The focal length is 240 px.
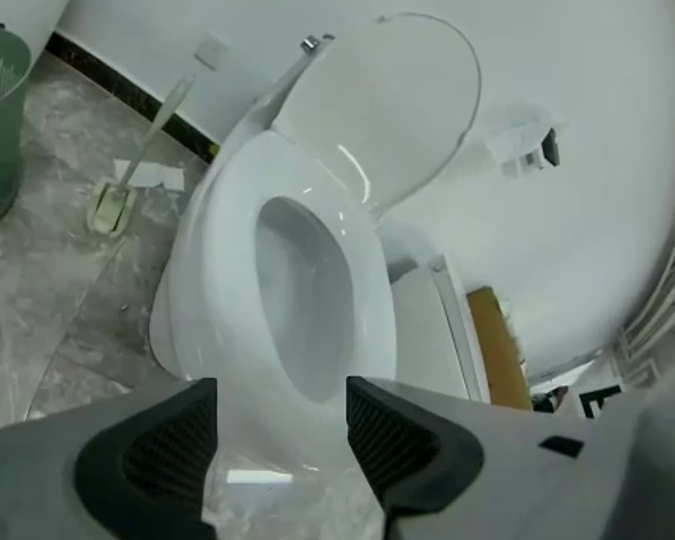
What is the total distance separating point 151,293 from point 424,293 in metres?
1.006

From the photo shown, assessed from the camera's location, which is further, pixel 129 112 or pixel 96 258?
pixel 129 112

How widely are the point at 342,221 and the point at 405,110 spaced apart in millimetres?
263

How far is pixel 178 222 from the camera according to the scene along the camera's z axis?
59.6 cm

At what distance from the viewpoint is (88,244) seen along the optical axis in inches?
14.17

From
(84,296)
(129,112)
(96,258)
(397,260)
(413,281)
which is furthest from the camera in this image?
(397,260)

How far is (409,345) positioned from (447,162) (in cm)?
70.9

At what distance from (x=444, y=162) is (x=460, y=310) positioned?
58.1 centimetres

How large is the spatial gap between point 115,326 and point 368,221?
0.607 m

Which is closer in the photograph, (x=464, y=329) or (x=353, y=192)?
(x=353, y=192)

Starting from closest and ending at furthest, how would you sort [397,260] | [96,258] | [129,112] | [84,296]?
[84,296], [96,258], [129,112], [397,260]

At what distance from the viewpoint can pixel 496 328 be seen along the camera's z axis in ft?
4.293

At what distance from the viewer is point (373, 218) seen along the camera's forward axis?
1.849 ft

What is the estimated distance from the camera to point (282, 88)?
362mm

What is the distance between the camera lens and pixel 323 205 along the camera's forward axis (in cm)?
42.7

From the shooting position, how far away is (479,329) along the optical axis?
1.375 meters

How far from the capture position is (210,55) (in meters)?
0.515

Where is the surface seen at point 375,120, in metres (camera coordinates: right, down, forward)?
(0.085, -0.295, 0.433)

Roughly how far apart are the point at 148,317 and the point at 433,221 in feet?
3.758

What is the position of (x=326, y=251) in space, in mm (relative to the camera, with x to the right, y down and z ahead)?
(-21, -37, 466)

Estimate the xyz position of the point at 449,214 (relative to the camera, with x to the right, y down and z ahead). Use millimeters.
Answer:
(516, -246, 1064)

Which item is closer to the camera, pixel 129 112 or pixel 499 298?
pixel 129 112

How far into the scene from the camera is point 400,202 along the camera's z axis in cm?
56.3
